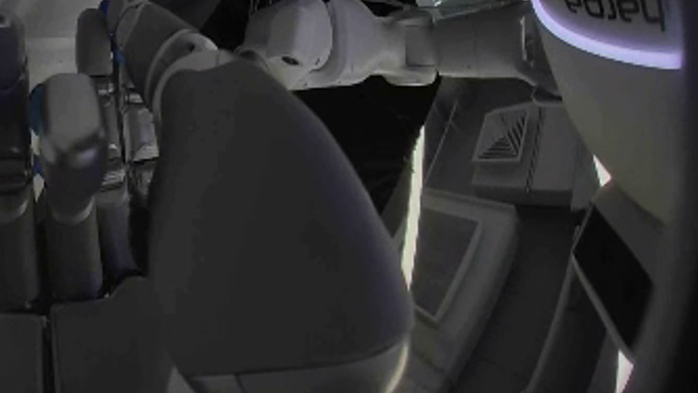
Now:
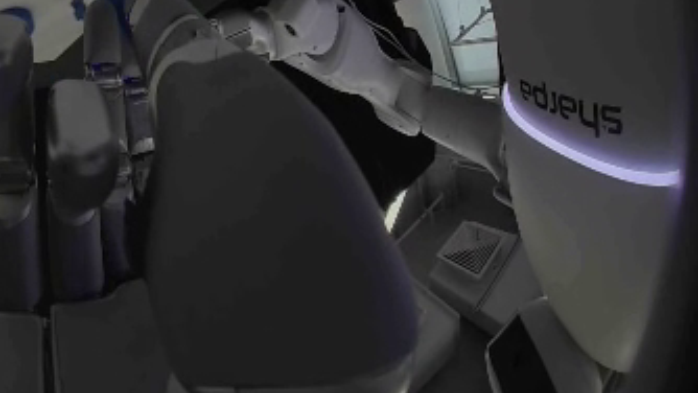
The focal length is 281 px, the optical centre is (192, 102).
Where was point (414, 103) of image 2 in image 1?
[423, 50]
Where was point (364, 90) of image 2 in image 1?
[375, 68]
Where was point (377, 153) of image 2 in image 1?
[387, 101]
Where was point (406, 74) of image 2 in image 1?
[406, 25]
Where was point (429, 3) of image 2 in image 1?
out of view
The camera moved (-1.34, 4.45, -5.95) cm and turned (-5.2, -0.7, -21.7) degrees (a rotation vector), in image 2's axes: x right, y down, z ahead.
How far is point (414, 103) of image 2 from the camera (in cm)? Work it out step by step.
Match in image 1: (423, 50)
Lens distortion: too large to triangulate
Depth ≈ 45.0 cm
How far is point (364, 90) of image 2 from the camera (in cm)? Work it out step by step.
Match in image 1: (375, 68)
Lens distortion: too large to triangulate
Depth ≈ 43.8 cm
